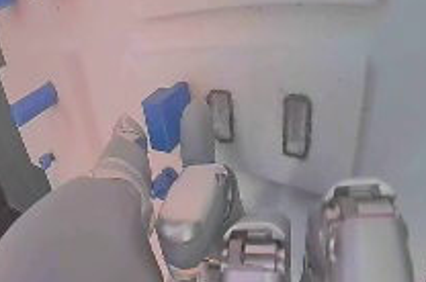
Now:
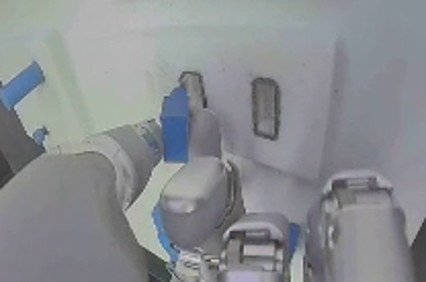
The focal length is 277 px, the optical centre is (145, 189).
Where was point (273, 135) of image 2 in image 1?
[302, 155]
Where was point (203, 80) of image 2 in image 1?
[232, 99]
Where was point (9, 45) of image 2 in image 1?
[22, 65]
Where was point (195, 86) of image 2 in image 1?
[223, 105]
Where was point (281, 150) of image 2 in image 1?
[310, 170]
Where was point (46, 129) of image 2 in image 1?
[52, 155]
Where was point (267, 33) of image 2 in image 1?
[300, 51]
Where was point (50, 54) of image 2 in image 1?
[66, 74]
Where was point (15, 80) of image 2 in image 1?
[26, 99]
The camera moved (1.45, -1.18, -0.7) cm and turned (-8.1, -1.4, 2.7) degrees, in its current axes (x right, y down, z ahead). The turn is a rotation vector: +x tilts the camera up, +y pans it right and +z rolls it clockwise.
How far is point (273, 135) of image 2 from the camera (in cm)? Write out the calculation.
Same point in image 1: (302, 155)
Lens distortion: too large to triangulate
Depth: about 11.3 cm
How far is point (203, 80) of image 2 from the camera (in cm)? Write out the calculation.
Same point in image 1: (232, 99)
Lens distortion: too large to triangulate
Depth: about 12.3 cm
